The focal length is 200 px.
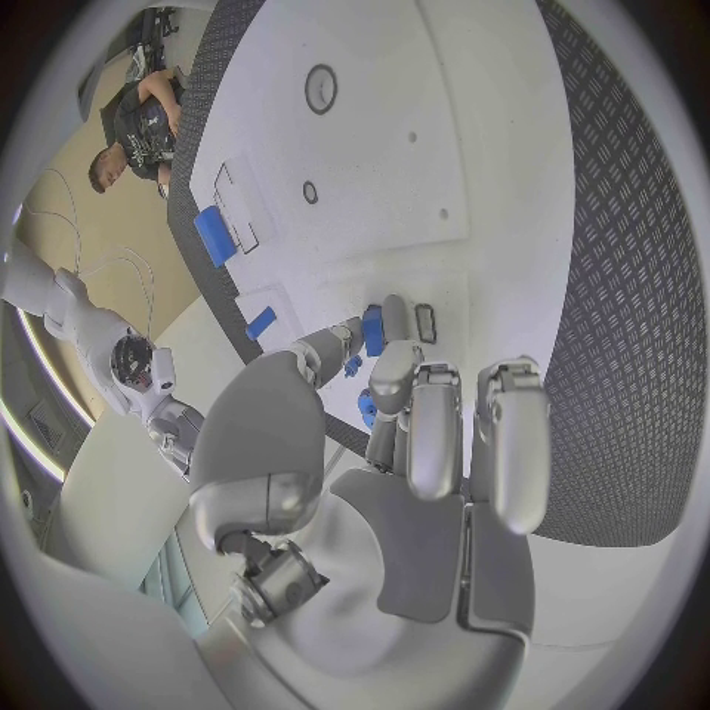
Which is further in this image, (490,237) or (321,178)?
(321,178)

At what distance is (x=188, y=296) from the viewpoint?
1.072m

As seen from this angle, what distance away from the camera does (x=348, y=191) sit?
0.094 metres

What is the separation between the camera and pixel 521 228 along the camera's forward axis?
0.062 meters

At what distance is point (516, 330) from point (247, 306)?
308 millimetres

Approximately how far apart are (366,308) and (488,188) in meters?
0.098

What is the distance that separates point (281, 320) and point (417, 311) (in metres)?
0.163

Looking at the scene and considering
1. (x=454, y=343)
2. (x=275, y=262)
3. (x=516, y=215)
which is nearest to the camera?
(x=516, y=215)

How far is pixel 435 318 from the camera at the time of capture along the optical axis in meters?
0.113

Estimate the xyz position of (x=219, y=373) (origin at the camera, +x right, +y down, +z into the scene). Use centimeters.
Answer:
(-102.2, 9.8, 127.7)

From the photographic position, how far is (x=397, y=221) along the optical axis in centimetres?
9.0

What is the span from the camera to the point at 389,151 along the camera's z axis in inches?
2.79

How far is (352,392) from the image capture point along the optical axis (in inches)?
9.62

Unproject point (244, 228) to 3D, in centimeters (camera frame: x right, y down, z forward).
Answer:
(-10.0, -9.1, 14.7)

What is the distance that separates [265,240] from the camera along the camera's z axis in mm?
150

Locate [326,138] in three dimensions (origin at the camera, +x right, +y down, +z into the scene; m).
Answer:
(-0.017, -0.091, 0.080)

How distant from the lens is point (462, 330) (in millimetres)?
107

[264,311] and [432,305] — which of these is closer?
[432,305]

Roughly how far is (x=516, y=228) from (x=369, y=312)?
3.63 inches

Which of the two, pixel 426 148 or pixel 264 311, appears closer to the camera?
pixel 426 148

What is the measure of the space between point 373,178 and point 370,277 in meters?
0.051

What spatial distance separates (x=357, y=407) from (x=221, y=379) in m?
1.449

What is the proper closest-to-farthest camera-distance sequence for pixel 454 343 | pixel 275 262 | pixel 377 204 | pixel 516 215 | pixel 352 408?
1. pixel 516 215
2. pixel 377 204
3. pixel 454 343
4. pixel 275 262
5. pixel 352 408
